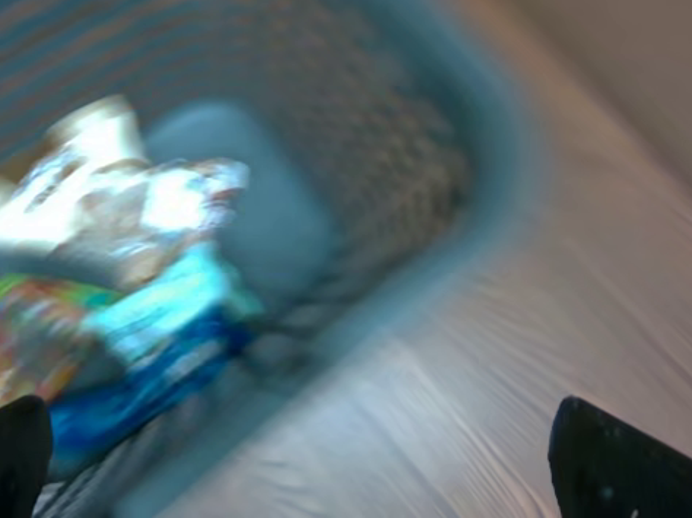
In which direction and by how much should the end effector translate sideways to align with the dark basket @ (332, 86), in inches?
Probably 1.5 in to the right.
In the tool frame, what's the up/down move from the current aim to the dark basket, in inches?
0.7 in up in the tool frame.
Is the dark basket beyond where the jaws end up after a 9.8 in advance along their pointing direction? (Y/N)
Y
